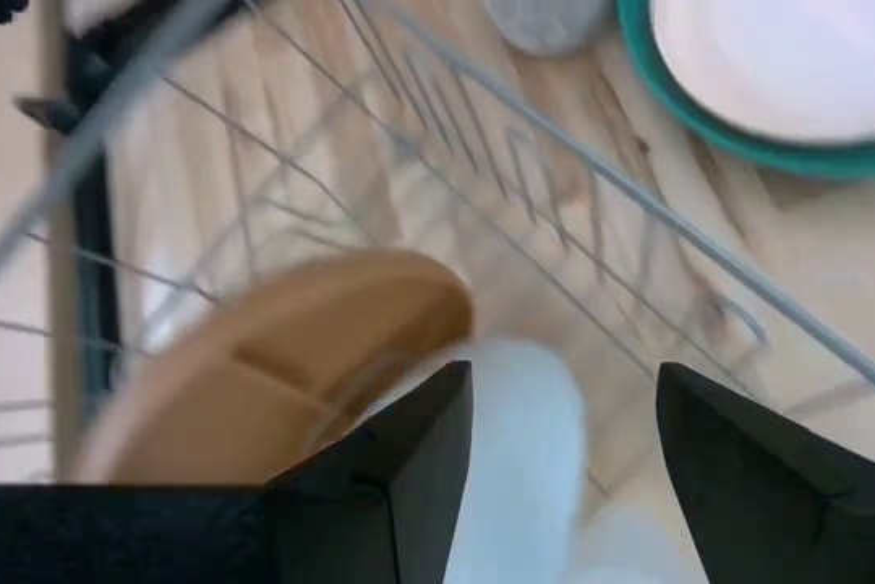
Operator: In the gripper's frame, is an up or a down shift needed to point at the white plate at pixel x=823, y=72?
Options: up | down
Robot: up
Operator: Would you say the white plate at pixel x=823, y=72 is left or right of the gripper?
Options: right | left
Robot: right
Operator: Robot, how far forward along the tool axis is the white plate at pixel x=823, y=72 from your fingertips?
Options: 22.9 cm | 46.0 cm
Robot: 22.9 cm
